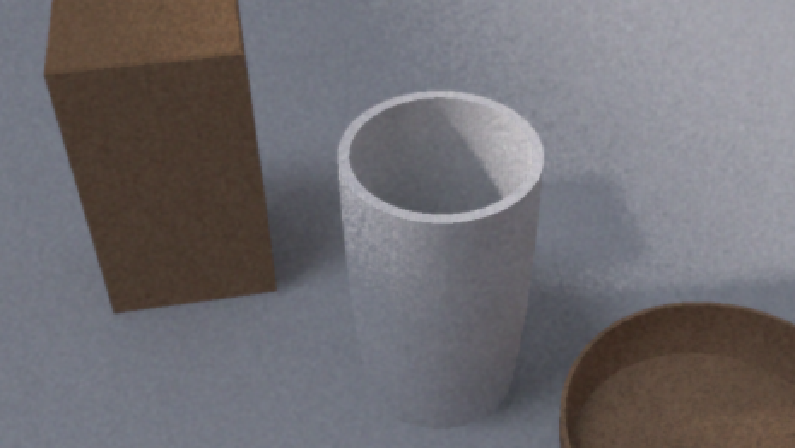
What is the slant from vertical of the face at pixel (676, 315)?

3°.

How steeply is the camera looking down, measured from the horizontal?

43°.

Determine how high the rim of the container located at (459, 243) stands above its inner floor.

9.1 cm.

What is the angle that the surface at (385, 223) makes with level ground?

89°.

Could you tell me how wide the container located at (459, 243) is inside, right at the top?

5.0 cm.

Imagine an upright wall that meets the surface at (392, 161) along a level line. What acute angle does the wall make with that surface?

0°.

